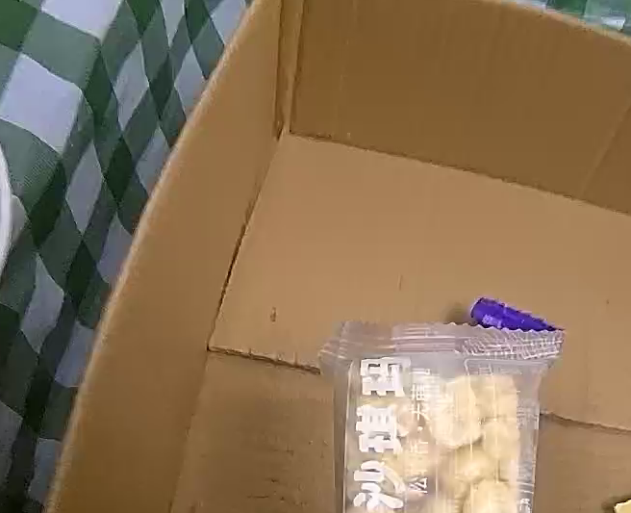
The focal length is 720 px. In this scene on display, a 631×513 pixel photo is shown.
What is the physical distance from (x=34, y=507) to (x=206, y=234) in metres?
0.136

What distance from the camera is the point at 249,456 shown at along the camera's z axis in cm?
26.4

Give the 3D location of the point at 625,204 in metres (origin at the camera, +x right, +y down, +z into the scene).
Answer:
(0.161, -0.032, 0.354)

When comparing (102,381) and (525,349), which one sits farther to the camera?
(102,381)

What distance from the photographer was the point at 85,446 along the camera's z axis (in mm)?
167

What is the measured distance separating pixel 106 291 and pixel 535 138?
223mm

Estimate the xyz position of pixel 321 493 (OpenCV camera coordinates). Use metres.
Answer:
(0.001, 0.088, 0.257)

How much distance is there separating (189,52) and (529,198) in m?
0.205

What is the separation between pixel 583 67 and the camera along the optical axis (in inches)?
11.92

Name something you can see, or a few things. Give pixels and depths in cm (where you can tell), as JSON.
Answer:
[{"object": "purple candy packet", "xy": [509, 317]}, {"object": "open cardboard box", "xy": [533, 57], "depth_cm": 30.7}]

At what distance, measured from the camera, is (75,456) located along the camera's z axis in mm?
161

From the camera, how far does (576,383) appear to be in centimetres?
29.3

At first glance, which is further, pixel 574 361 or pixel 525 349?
pixel 574 361

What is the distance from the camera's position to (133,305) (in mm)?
195

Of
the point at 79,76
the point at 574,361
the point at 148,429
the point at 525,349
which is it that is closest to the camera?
the point at 525,349

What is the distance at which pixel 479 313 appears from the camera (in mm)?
287

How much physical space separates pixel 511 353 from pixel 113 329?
100 millimetres

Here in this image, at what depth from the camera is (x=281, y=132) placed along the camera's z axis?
14.30 inches
